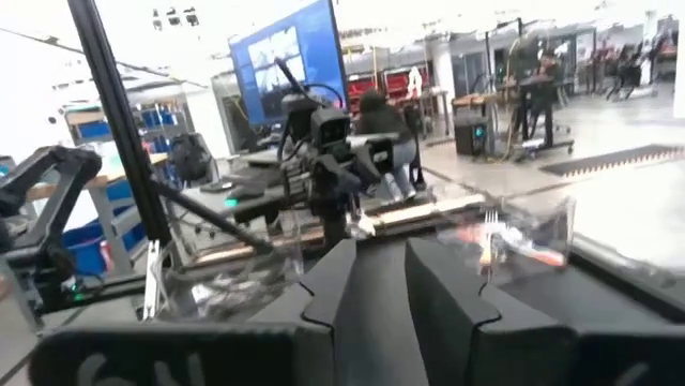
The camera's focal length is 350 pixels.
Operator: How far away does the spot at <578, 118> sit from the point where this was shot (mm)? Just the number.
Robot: 4343
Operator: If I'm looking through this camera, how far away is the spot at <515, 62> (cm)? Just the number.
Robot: 427.9
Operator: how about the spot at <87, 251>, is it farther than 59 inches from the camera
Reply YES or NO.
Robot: YES
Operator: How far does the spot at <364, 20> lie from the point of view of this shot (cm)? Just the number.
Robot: 408.8
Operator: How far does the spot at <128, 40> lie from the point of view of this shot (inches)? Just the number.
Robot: 140.1
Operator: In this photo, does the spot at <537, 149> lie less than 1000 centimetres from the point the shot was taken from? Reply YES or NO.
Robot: YES
